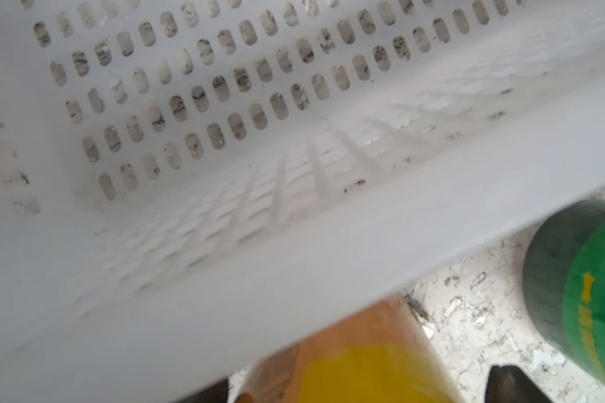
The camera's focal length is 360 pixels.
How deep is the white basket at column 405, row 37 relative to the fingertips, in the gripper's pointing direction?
Approximately 0.103 meters.
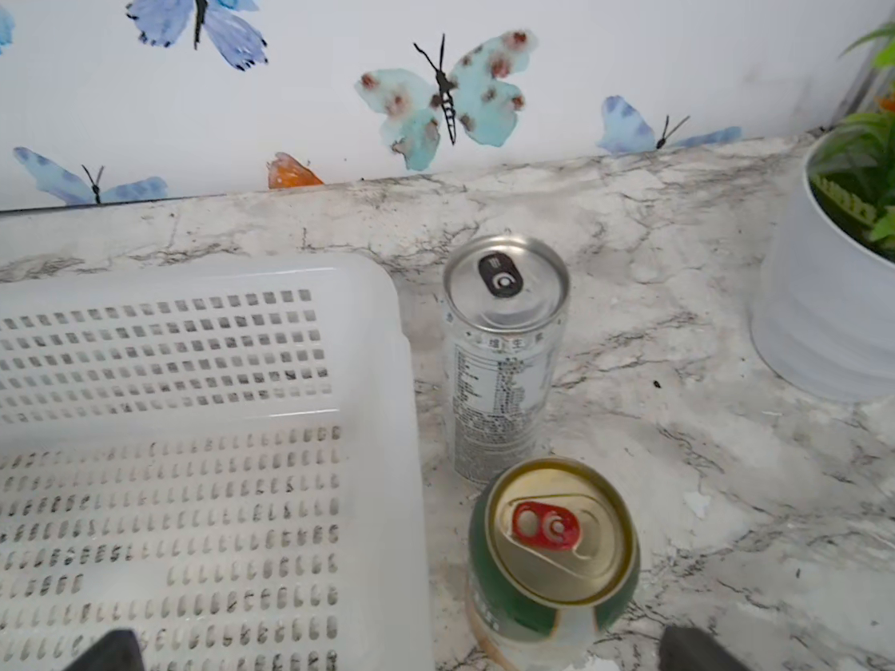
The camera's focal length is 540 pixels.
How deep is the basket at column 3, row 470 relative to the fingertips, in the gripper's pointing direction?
Approximately 0.227 meters.
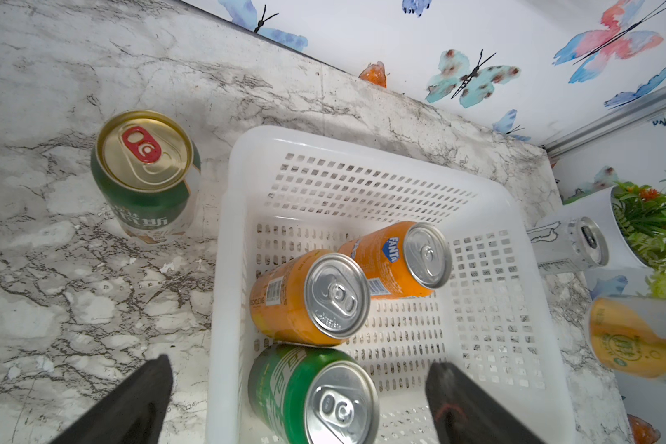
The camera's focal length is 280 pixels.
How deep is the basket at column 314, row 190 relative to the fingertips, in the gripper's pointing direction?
Approximately 0.208 meters.
